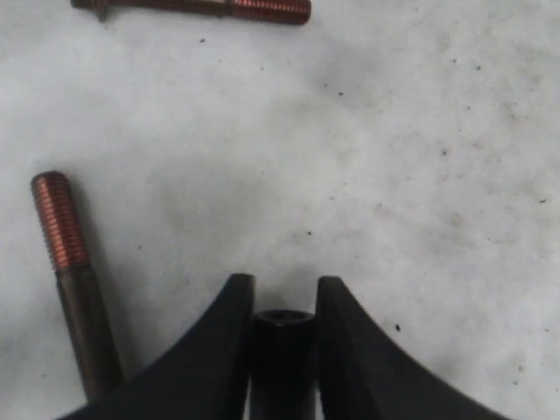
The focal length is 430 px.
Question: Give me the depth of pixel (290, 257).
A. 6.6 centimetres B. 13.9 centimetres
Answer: B

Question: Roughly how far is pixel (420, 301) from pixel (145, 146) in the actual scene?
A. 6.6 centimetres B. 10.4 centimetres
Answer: B

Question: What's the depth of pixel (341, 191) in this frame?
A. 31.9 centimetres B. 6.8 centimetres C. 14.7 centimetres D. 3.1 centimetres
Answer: C

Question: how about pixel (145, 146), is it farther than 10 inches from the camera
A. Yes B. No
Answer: B

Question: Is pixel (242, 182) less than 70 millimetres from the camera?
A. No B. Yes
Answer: A

